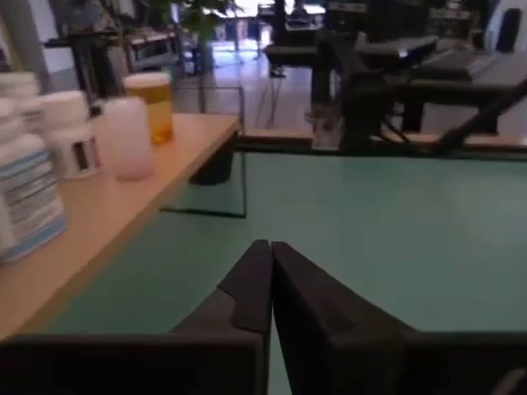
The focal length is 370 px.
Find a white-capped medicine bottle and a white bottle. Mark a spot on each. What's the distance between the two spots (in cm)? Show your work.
White-capped medicine bottle: pixel (17, 84), depth ≈ 28.9 cm
White bottle: pixel (68, 127), depth ≈ 30.1 cm
Gap in the image plane ≈ 4.7 cm
Depth gap = 30.1 - 28.9 = 1.2 cm
Total distance = √(gap in the image plane² + depth gap²) = √(4.7² + 1.2²) = 4.9 cm
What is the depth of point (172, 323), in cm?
35.1
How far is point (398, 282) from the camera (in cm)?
38.6
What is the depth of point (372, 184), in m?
0.589
